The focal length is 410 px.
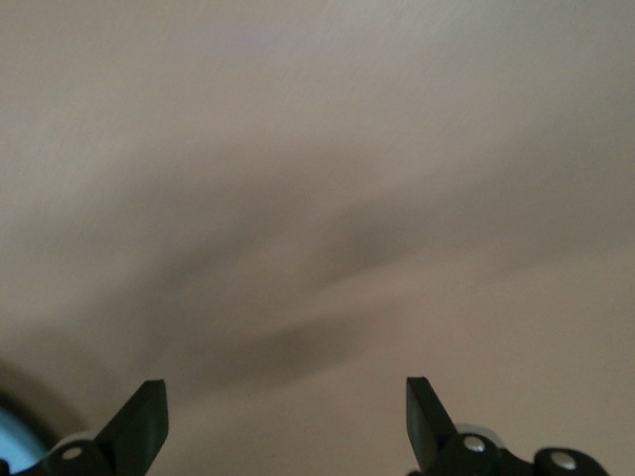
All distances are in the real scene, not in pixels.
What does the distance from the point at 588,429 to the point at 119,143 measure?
33.7cm

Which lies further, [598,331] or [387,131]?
[598,331]

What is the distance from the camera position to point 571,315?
24.2cm

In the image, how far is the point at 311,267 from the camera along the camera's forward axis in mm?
225

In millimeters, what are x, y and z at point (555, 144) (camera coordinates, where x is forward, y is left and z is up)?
(208, -122, 48)

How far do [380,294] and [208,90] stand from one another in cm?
14.1

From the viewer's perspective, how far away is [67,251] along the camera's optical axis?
21.7cm

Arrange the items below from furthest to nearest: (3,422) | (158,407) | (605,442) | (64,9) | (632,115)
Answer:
(605,442), (3,422), (632,115), (64,9), (158,407)

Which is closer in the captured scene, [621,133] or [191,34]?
[191,34]

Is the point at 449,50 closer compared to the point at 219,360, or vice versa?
the point at 449,50

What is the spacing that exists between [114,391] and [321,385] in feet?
0.416

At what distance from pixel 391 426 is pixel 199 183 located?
7.60 inches

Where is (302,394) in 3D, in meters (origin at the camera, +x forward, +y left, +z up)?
(0.253, 0.010, -0.098)

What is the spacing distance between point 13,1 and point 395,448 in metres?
0.321

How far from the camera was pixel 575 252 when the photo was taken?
228mm

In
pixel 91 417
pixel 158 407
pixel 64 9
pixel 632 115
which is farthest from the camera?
pixel 91 417

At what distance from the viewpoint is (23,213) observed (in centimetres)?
20.9

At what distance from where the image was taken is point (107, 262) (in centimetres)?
22.0

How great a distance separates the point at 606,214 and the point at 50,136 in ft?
0.960

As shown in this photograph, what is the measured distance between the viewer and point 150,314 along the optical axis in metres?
0.231

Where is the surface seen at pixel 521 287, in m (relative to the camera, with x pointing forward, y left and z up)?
(0.234, -0.118, -0.029)

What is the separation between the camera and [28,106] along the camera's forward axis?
192mm

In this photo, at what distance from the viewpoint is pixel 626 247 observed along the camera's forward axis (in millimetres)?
229
